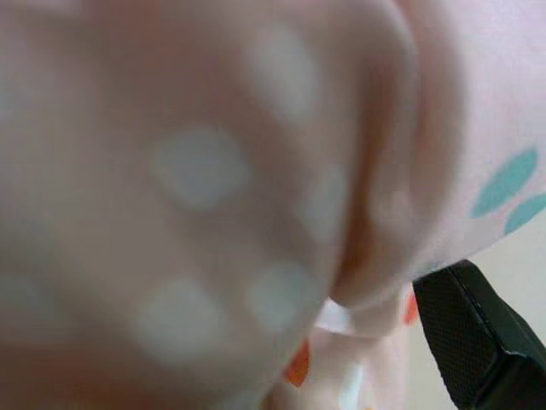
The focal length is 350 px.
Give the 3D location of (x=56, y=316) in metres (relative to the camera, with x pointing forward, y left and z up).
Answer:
(0.079, 0.050, -0.027)

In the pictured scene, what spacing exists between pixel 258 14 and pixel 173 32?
0.056 ft

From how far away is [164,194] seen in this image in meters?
0.075

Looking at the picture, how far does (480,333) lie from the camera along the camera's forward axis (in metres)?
0.070

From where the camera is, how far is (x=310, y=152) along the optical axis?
6.8 cm

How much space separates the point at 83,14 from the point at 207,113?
0.115 feet

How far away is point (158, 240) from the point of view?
7.6 centimetres

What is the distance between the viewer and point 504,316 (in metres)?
0.071

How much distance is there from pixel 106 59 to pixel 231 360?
0.236 feet

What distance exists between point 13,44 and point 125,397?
0.083 m

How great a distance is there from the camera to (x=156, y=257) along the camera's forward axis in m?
0.075

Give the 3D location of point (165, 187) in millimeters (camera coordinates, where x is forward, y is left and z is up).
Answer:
(75, 23, 3)

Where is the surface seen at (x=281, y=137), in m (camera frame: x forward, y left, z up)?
(0.068, -0.001, 0.013)

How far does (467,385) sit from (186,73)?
87mm

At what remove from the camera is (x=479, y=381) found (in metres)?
0.070

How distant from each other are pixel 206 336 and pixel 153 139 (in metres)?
0.044

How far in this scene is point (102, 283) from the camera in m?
0.075

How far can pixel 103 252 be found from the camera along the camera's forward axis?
7.5cm
